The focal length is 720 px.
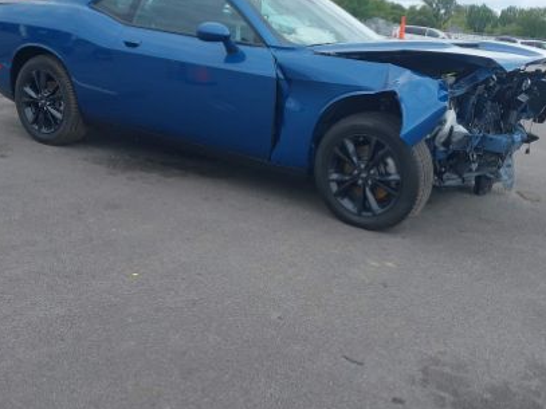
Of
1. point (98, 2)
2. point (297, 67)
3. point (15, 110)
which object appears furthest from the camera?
point (15, 110)

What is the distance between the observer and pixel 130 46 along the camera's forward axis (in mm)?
5525

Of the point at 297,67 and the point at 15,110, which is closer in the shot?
the point at 297,67

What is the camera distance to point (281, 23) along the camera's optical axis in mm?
5225

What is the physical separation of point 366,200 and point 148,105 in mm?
1896

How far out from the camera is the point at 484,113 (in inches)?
211

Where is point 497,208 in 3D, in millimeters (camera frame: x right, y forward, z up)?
(1791, 5781, -31)

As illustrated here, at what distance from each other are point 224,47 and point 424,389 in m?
3.00

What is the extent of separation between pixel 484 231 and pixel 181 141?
92.5 inches

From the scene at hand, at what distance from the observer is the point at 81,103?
5997 millimetres

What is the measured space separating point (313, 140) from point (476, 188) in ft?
5.78

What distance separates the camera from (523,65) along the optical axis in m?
4.85

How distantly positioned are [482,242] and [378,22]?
104ft

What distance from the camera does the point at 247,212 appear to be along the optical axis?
5010 millimetres

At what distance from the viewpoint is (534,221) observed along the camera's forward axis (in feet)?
18.1

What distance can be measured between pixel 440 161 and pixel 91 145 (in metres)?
3.16

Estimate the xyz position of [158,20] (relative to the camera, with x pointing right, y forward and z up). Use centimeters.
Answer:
(-88, 555, 142)

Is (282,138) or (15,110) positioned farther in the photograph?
(15,110)

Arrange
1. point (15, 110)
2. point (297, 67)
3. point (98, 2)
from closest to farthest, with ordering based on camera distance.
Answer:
point (297, 67) < point (98, 2) < point (15, 110)

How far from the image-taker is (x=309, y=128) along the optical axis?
4908 millimetres

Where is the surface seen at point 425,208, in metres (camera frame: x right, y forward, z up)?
(1.17, 5.51, -0.03)

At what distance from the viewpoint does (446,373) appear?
310 centimetres
